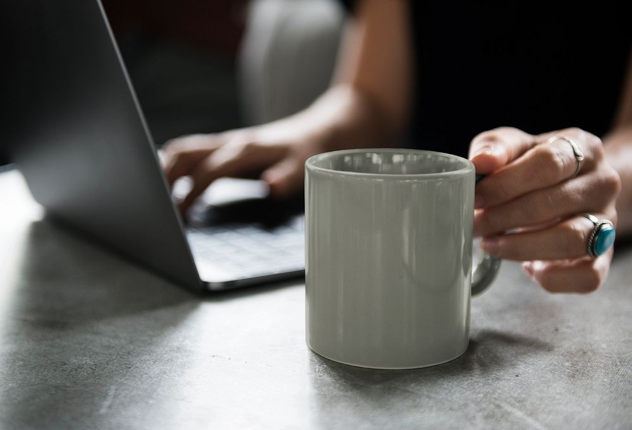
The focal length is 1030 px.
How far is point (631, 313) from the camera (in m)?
0.583
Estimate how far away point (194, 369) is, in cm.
50.6
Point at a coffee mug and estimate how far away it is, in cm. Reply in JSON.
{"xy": [390, 257], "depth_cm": 48.7}
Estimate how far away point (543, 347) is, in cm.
53.4
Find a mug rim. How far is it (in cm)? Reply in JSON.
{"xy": [387, 175], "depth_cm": 48.3}
